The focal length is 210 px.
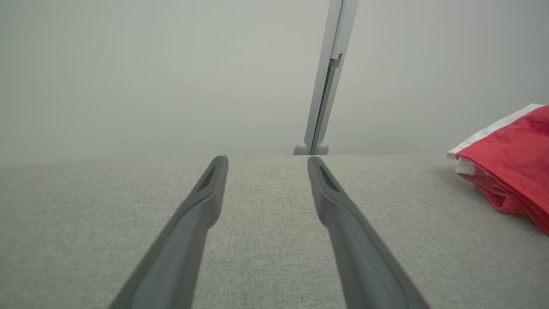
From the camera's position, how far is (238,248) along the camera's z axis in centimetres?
17.7

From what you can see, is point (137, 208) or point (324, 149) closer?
point (137, 208)

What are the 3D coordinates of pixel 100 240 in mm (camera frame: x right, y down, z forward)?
(-150, 78, 174)

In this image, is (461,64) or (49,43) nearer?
(49,43)

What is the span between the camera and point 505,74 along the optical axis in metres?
0.66

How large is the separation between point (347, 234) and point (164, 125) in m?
0.58

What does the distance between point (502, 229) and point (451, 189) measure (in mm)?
74

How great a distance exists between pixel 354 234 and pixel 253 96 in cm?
52.1

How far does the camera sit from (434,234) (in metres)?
0.21

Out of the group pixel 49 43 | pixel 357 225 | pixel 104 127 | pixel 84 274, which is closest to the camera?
pixel 357 225

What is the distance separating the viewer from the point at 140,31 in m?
0.44

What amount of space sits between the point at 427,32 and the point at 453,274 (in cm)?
62.2

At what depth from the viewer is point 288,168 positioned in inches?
12.03

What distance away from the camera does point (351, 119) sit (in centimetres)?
64.0

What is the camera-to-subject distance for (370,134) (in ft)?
2.23

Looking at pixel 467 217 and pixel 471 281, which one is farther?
pixel 467 217

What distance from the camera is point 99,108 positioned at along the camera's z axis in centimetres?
50.1

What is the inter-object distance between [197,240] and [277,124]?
0.55 m

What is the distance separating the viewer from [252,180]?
271 millimetres

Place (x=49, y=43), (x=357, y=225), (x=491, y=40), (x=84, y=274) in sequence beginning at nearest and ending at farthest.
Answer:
(x=357, y=225), (x=84, y=274), (x=49, y=43), (x=491, y=40)

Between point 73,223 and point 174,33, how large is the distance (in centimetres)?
42.3

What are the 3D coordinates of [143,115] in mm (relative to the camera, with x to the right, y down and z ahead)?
(-333, -87, 529)

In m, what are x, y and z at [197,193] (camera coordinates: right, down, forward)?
(-0.029, 0.017, 0.081)
